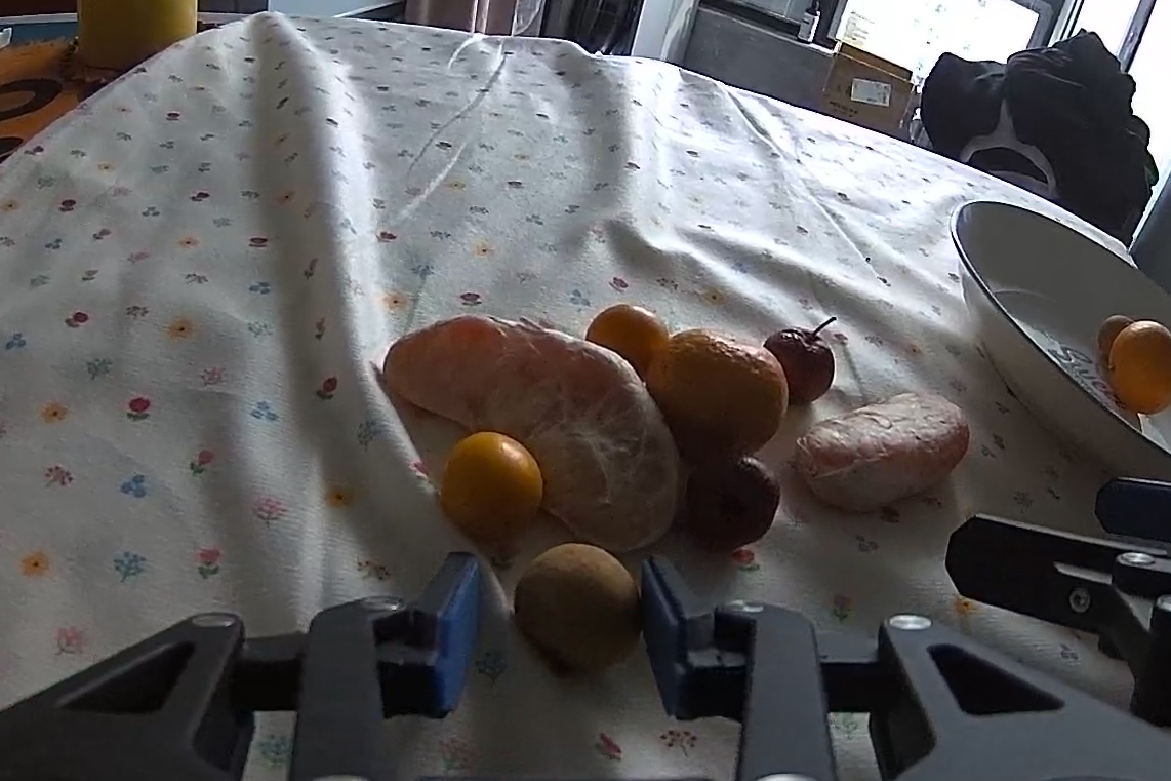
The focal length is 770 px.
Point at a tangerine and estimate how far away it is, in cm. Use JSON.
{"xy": [489, 482], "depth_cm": 17.1}
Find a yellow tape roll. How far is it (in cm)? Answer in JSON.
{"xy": [130, 14], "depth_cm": 35.0}
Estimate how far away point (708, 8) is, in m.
2.52
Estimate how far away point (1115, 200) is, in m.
0.97
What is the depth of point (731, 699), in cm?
9.9
